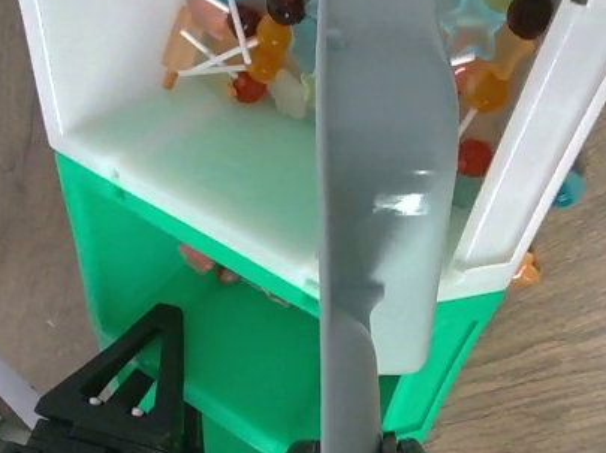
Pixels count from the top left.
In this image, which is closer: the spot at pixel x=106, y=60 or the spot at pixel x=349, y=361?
spot at pixel x=349, y=361
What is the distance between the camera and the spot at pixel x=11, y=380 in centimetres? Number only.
79.0
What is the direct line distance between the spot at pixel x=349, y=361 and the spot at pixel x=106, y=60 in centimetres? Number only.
18.6
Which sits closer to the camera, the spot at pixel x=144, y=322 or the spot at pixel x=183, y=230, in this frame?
spot at pixel x=183, y=230
